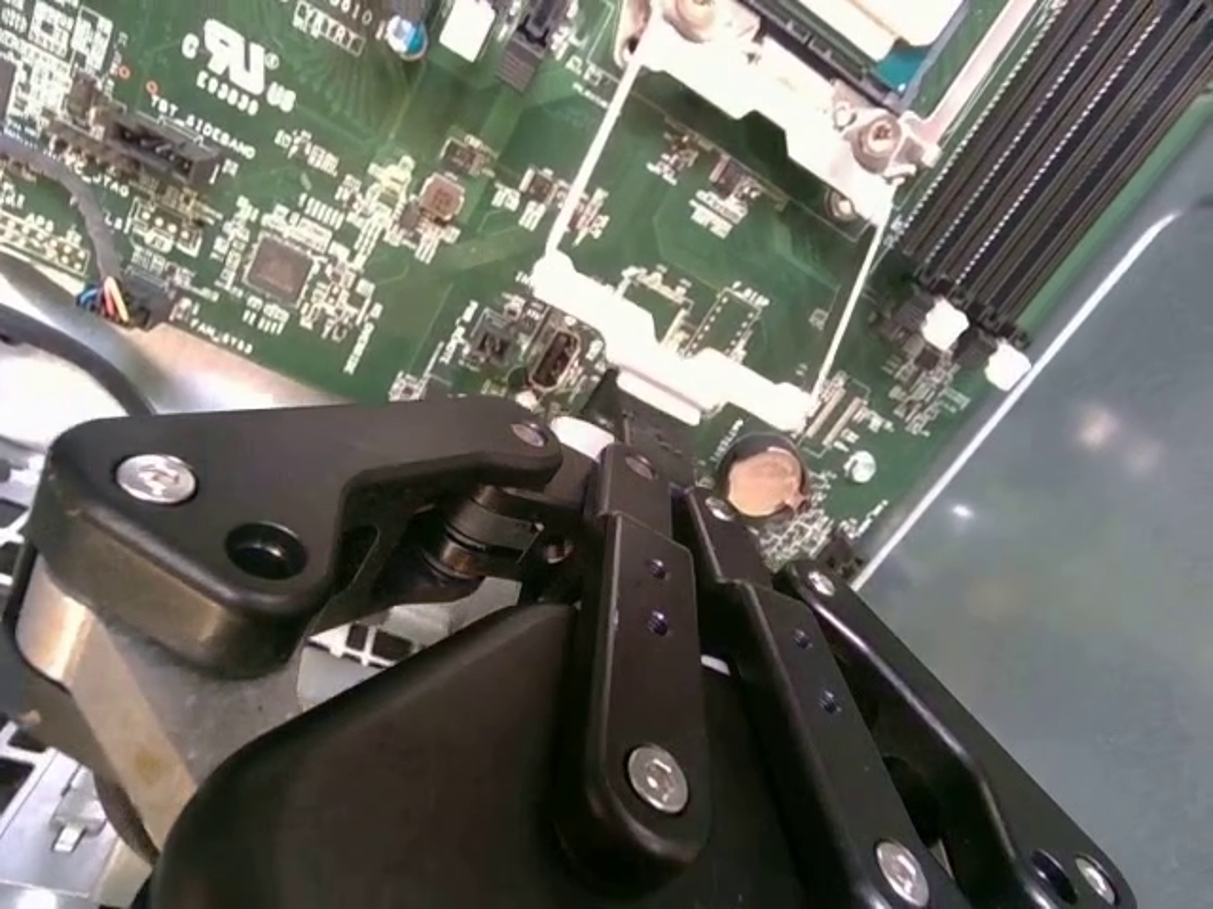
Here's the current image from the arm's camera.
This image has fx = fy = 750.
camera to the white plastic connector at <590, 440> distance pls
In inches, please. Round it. 5
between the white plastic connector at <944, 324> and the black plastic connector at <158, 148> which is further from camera white plastic connector
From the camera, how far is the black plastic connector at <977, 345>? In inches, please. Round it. 7
